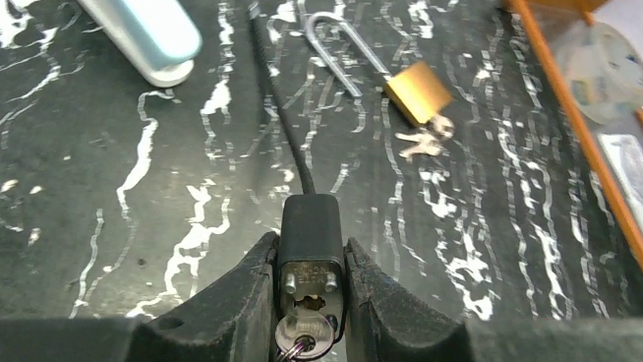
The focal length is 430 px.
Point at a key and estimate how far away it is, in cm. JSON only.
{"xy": [304, 324], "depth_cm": 11.9}
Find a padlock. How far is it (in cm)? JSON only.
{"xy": [417, 92], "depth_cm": 35.8}
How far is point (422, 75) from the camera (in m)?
0.37
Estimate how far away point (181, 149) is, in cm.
25.7
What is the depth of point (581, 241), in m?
0.42
